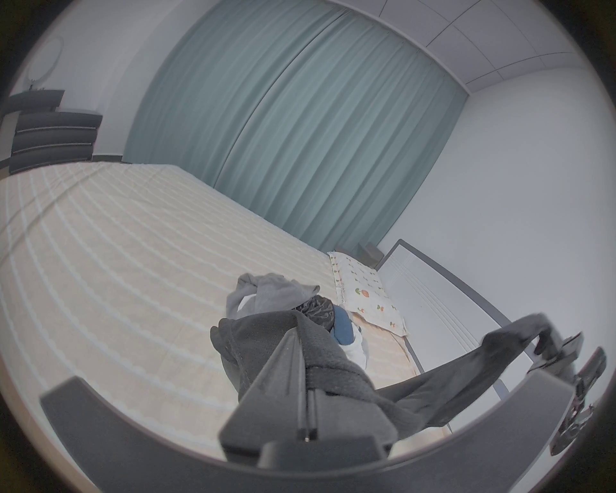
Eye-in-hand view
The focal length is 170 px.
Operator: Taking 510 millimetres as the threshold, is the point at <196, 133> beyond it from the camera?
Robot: Yes.
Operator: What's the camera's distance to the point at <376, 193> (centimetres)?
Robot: Around 147.5 centimetres.
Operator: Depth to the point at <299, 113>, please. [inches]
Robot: Around 47.7 inches.
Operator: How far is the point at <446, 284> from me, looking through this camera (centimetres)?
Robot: Around 71.2 centimetres.
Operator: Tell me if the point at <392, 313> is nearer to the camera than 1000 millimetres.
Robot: Yes.
